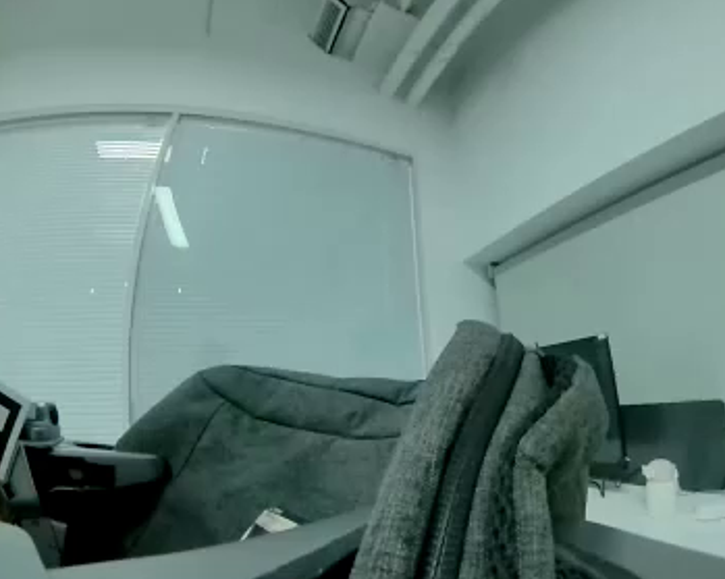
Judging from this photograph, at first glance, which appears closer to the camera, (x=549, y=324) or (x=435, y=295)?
(x=549, y=324)

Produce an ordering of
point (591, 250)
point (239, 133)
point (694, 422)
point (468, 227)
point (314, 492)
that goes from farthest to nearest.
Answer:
1. point (468, 227)
2. point (239, 133)
3. point (591, 250)
4. point (694, 422)
5. point (314, 492)

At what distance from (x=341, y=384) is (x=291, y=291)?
3.492 feet

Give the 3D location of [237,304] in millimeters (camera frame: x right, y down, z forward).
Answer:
(-474, 45, 1227)

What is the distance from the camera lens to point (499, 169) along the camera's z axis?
4.631 feet

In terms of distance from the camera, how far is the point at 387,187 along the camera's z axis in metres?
1.634

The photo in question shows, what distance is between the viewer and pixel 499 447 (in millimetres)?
72

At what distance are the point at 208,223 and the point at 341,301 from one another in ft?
2.041

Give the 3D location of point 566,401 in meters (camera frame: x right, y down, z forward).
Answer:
(0.062, 0.033, 0.078)

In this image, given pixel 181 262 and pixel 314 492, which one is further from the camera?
pixel 181 262

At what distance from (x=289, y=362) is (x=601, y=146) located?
1.392 m

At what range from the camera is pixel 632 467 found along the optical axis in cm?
57.1

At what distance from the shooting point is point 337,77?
1.732 metres

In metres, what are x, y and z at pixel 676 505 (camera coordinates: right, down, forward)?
(0.670, 0.459, 0.352)

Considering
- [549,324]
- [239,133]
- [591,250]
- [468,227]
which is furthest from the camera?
[468,227]

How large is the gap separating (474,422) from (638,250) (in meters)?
1.188

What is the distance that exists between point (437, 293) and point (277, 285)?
72.3cm

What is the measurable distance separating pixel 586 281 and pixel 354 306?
3.179 ft

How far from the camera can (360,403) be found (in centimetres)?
26.9

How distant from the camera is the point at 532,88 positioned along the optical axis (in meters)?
1.251

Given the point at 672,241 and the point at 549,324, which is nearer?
the point at 672,241

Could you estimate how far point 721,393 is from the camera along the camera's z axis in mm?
475

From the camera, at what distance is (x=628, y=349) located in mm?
805
